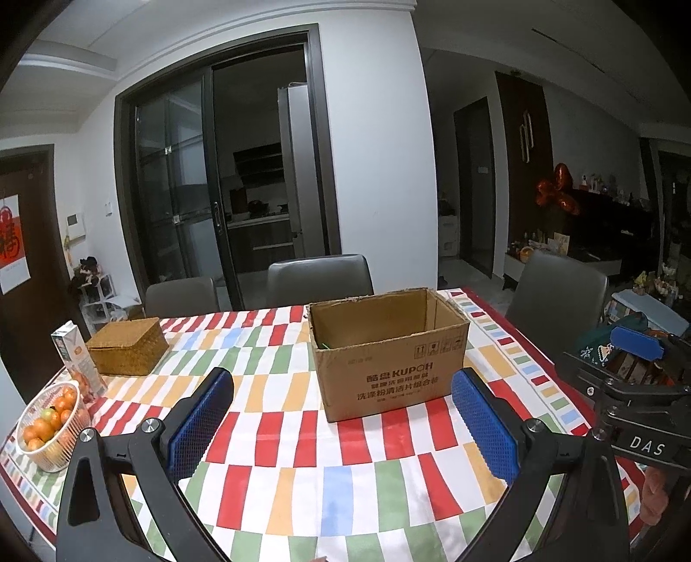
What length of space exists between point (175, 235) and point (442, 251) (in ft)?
10.825

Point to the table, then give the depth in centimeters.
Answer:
[302, 471], 31.4 centimeters

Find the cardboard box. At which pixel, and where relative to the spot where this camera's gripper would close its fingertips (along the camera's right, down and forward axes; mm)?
[389, 350], offset (64, 42, 221)

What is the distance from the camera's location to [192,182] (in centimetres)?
145.7

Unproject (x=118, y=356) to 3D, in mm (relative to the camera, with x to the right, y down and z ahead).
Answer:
(-585, 163, 495)

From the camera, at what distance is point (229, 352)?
0.612 meters

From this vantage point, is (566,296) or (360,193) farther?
(360,193)

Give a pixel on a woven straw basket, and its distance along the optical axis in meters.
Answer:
(126, 346), 0.486 meters

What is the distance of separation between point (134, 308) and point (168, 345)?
54.87 inches

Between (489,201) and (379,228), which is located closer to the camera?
(379,228)

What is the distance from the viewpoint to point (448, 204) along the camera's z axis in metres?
3.522

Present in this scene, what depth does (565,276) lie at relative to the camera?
668 millimetres

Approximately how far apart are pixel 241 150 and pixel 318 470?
3.805 metres

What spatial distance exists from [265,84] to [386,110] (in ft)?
7.810

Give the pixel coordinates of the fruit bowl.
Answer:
[48, 426]

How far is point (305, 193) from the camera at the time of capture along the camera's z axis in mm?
1595

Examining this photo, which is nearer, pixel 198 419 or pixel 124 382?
pixel 198 419

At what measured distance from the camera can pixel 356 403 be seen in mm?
385

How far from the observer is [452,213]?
3.480m

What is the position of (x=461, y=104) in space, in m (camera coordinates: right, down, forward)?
(1.562, -2.474, 2.559)

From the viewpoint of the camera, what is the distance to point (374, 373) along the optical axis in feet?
1.196
